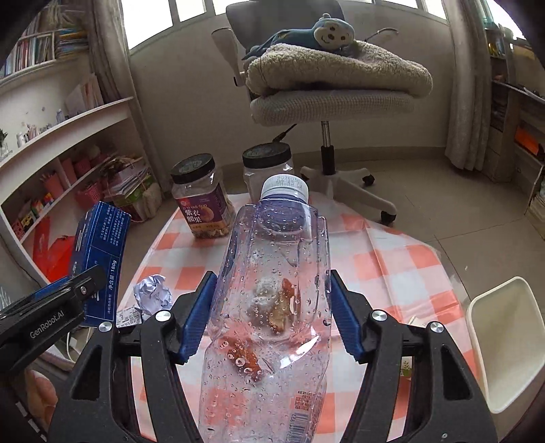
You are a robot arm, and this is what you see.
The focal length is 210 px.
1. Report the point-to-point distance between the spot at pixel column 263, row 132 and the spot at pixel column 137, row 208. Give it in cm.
88.4 centimetres
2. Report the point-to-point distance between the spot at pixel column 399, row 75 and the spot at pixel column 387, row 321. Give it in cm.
58.6 centimetres
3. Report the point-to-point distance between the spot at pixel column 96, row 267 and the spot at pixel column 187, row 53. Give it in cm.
127.7 centimetres
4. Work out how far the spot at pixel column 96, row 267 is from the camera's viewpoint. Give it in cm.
It's roughly 11.9 centimetres from the lens.
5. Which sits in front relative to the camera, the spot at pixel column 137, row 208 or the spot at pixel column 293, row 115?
The spot at pixel column 293, row 115, it seems.
